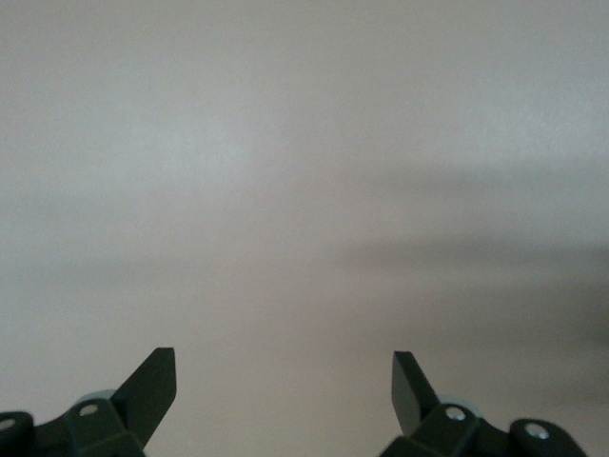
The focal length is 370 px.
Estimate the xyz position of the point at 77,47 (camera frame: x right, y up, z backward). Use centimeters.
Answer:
(-28.2, 22.8, -44.9)

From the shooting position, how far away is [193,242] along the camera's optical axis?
48.4cm

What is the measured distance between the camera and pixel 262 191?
468 millimetres

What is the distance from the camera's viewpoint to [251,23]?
1.427 feet

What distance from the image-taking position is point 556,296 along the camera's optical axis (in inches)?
18.63

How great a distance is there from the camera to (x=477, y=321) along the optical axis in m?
0.484

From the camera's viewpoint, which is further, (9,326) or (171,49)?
(9,326)

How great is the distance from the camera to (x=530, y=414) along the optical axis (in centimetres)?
50.1

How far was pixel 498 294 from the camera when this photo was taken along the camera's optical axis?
476mm

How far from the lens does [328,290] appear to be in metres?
0.486

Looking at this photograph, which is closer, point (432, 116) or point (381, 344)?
point (432, 116)

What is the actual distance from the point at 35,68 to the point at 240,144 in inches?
10.70

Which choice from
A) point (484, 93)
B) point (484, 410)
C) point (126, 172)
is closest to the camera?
point (484, 93)

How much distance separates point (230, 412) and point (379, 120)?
17.58 inches

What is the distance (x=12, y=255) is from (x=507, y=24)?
0.694m

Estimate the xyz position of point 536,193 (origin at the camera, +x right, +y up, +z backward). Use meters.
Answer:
(0.283, 0.048, -0.453)

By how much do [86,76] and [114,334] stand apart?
34.1cm

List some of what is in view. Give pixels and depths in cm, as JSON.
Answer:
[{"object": "table", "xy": [304, 190], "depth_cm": 46.6}]
